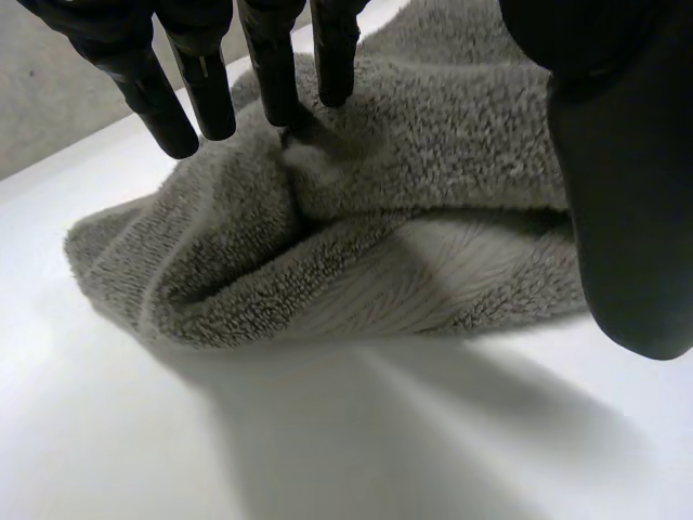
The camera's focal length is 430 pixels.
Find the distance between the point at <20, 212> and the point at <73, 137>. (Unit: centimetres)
Approximately 24 centimetres.
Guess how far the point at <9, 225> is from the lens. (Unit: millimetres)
Looks like 426 millimetres.
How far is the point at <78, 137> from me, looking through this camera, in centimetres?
Close to 64 centimetres.
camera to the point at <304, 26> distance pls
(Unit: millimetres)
The point at <304, 26> sits about 756 millimetres away.
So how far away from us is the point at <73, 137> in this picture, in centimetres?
63 centimetres or so.
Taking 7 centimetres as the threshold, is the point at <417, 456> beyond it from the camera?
Yes.
